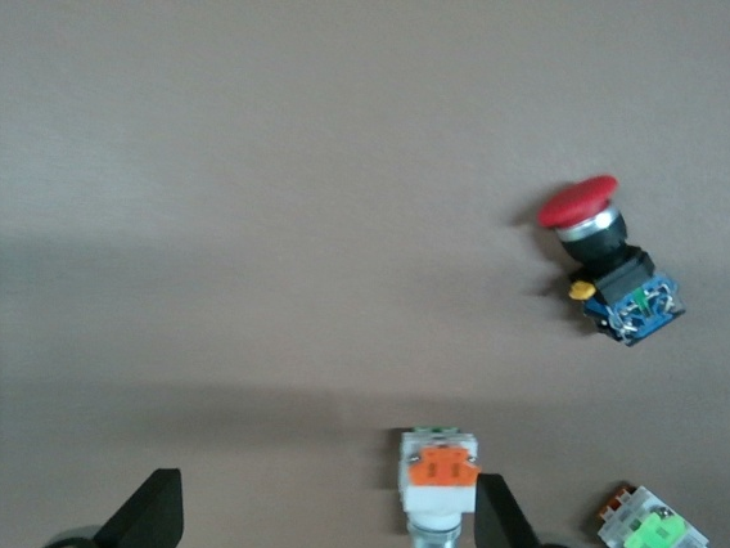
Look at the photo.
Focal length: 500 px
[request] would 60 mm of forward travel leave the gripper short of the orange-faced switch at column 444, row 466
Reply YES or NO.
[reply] YES
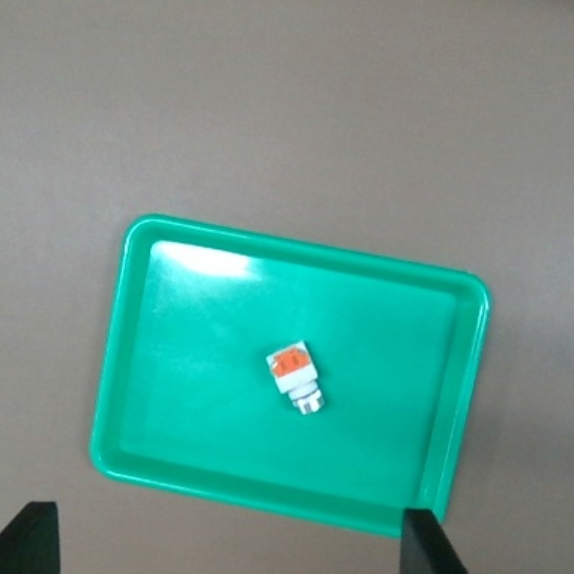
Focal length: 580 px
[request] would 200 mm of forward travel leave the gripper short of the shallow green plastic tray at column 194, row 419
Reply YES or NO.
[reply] YES
